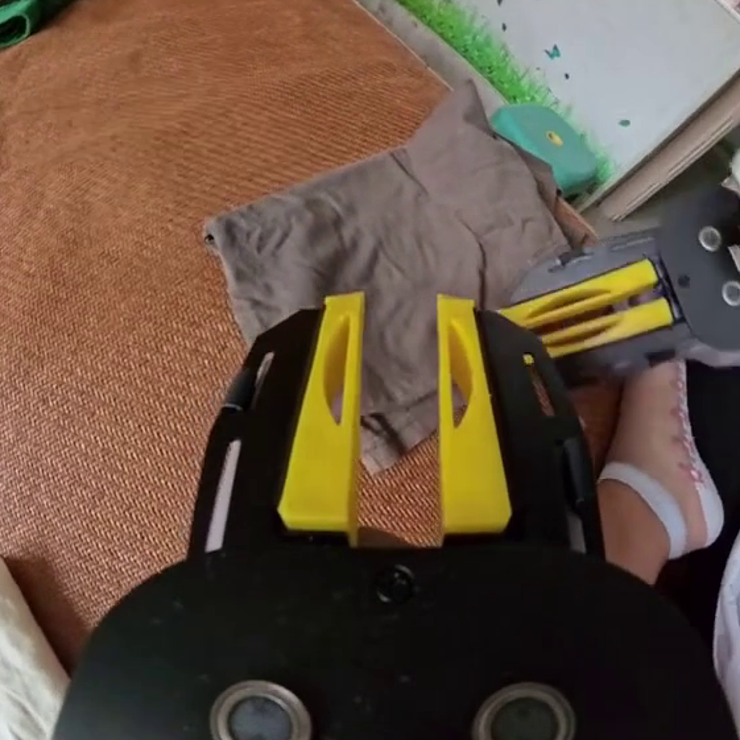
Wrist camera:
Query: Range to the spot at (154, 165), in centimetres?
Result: 47.8 cm.
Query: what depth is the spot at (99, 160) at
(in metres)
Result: 0.452 m.
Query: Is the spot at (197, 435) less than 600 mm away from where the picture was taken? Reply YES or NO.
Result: YES.
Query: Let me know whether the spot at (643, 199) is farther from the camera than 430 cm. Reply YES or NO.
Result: NO.
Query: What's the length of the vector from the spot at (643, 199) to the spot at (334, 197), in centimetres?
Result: 247.3 cm.
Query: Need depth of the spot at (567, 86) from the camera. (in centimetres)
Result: 162.2 cm.
